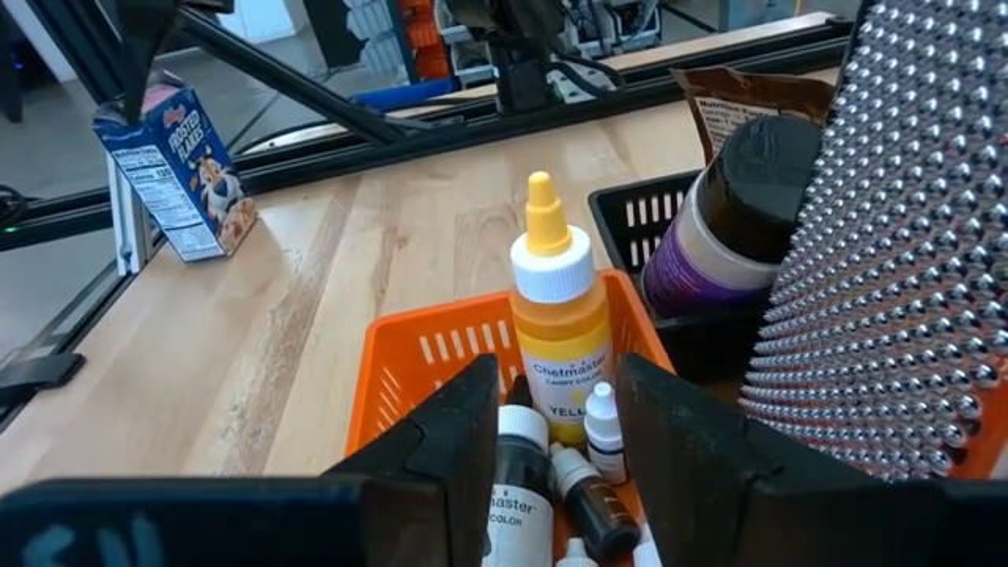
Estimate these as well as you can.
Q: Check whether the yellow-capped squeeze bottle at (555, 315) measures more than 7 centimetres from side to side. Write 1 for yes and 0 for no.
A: 0
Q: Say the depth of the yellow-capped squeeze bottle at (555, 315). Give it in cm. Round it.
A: Its depth is about 17 centimetres.
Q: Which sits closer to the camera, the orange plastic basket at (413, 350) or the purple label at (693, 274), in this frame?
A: Pretty sure it's the purple label.
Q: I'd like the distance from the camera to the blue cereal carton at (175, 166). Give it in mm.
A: The depth is 369 millimetres.
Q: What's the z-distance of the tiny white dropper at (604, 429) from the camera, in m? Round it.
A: About 0.18 metres from the camera.
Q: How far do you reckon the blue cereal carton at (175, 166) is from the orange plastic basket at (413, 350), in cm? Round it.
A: About 27 centimetres, straight-line.
